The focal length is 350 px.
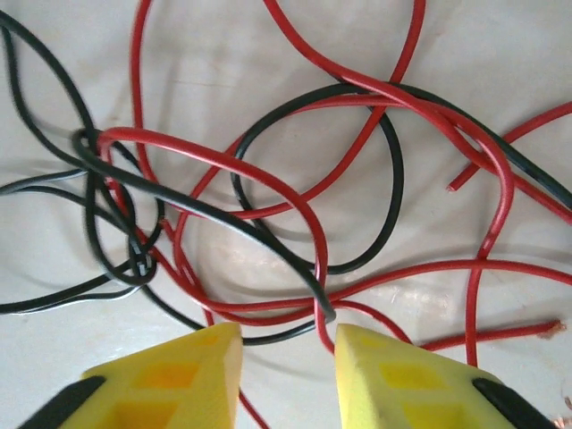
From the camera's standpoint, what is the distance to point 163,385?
2.50 inches

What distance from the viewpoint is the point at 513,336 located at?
12.4cm

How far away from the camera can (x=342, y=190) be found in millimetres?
123

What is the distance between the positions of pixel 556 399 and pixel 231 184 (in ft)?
0.476

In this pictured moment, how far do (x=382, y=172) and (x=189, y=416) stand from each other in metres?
0.092

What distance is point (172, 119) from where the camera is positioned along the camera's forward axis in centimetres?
12.9

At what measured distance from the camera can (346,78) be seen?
104mm

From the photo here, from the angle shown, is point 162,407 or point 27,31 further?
point 27,31

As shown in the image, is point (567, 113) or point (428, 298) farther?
point (428, 298)

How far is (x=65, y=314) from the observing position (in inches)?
7.04

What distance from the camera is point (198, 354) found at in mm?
73

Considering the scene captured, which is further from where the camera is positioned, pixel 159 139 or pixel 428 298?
pixel 428 298

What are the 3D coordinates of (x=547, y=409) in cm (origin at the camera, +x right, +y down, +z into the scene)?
(10.0, 7.4, 13.2)

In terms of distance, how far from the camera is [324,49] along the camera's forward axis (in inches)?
4.32

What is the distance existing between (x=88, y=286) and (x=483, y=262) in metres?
0.167

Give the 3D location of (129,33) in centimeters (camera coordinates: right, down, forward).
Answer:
(-5.5, -6.4, 12.3)

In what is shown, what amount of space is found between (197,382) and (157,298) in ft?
0.343
